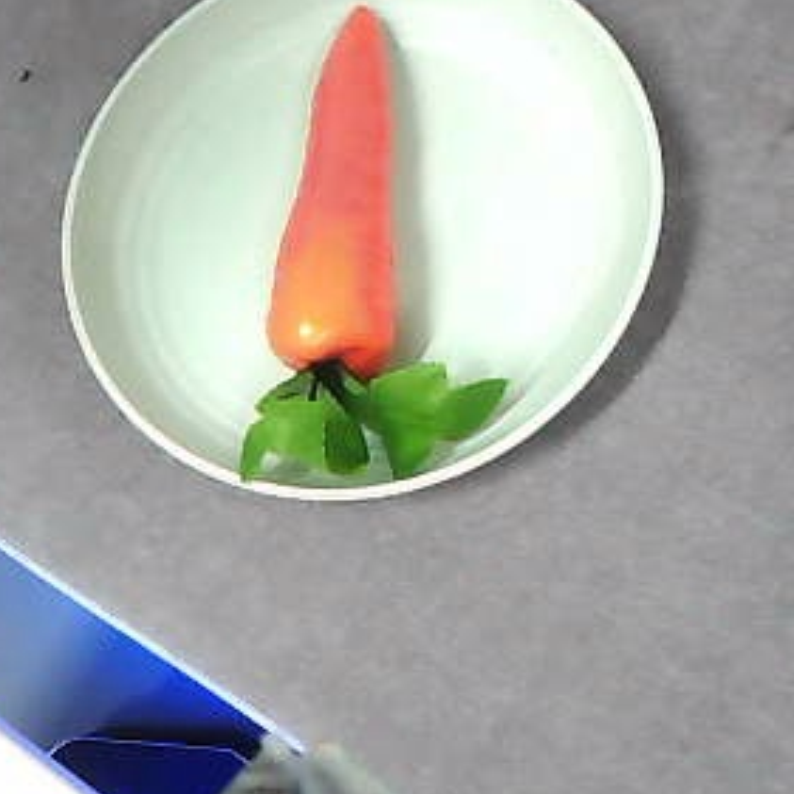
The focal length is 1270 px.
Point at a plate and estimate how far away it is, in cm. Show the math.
Position in the image: (524, 120)
Opposite edges: (63, 220), (659, 220)
Size in pixels = 659 - 63 = 596 px
Actual size ≈ 19.7 cm
Depth = focal length · actual size / size in pixels = 1270 · 19.7 / 596 = 42.0 cm
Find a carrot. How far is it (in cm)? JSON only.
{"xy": [329, 326], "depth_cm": 38.8}
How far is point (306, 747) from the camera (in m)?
0.40
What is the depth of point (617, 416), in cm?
40.3
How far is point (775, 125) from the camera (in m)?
0.41
